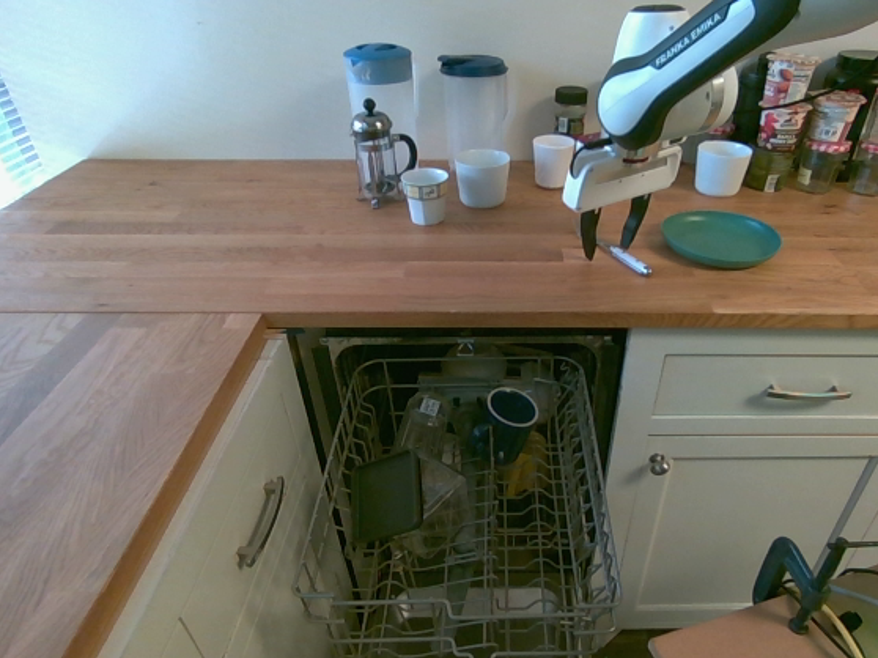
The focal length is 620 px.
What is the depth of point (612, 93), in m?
0.70
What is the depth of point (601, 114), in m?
0.73
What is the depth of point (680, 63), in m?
0.64
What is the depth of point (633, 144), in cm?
72.3
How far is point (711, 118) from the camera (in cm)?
74.4
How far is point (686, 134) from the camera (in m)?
0.75
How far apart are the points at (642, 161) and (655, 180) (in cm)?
6.8
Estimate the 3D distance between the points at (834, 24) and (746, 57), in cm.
7.6
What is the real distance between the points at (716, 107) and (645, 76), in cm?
11.8
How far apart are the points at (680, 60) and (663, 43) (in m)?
0.03
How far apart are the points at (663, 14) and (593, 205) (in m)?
0.25
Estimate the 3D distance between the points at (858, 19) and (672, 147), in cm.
34.8
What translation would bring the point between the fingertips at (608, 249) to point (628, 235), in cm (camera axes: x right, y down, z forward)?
3.4, -2.4, 0.6
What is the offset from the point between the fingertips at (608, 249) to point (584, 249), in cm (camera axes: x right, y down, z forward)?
-4.2, 0.6, -2.7
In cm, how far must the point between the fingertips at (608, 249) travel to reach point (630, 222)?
5.4
